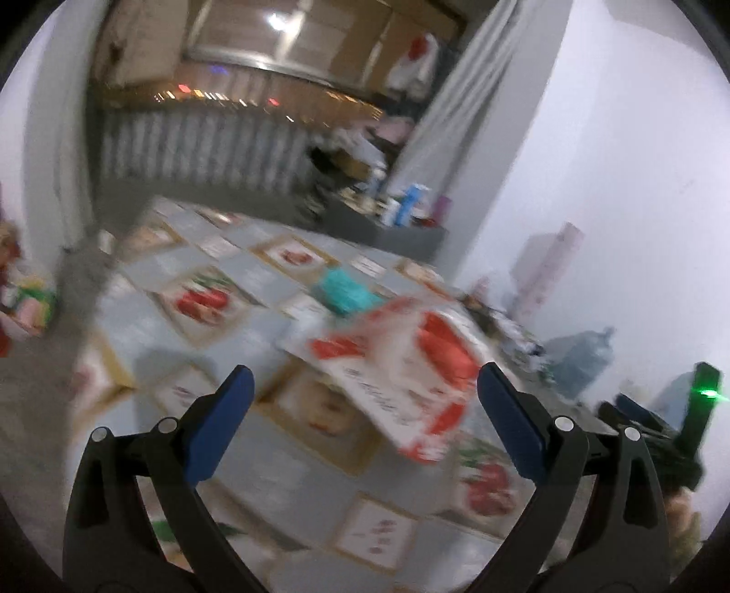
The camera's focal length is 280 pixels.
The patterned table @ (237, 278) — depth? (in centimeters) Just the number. 39.3
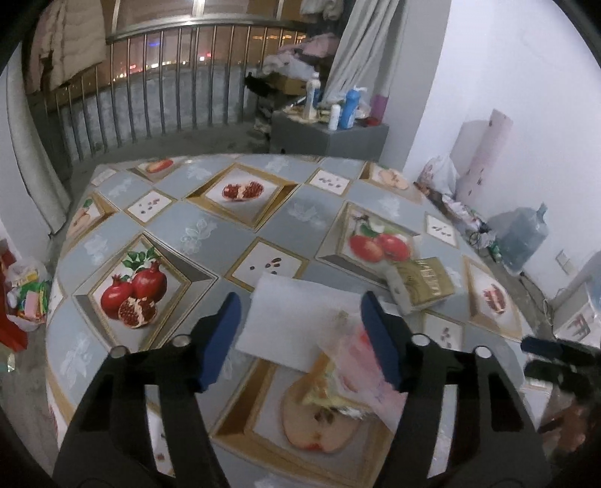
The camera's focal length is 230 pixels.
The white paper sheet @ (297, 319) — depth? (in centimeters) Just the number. 20.4
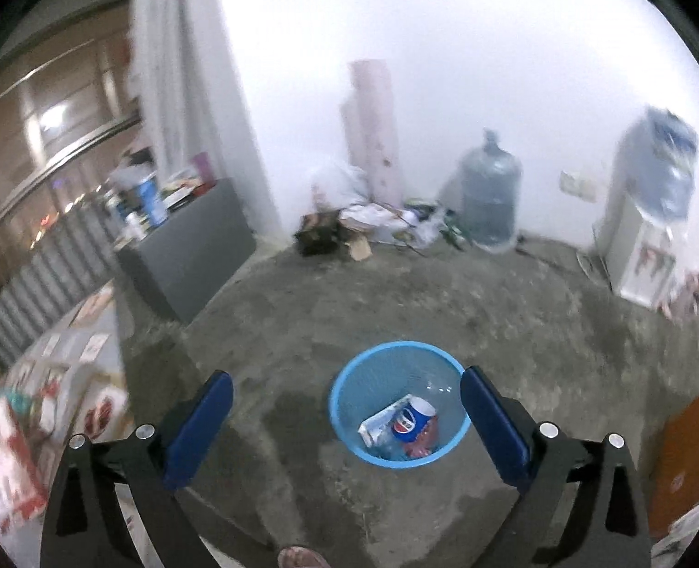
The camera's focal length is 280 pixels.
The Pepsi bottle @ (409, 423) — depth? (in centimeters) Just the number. 49.4
